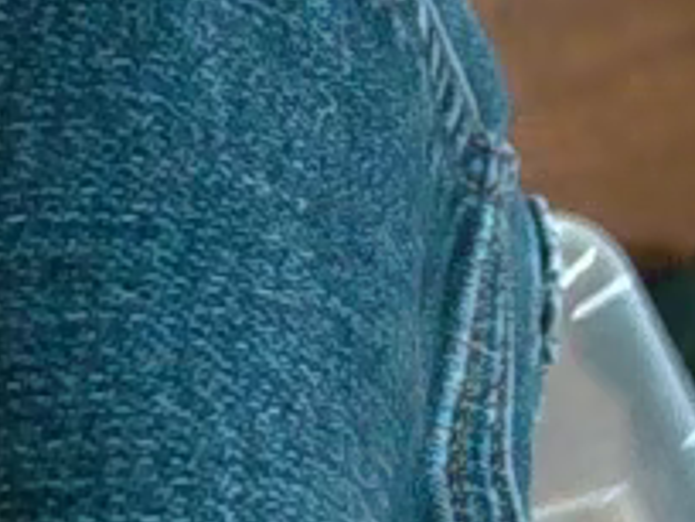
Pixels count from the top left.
Compared with the spot at <635, 93>, is the spot at <383, 288> farther from the camera? -> no
Compute the depth of the spot at <533, 52> in camera coordinates. -> 0.612 metres
Distance between the spot at <488, 185> and the spot at <635, 93> please -> 0.523 metres
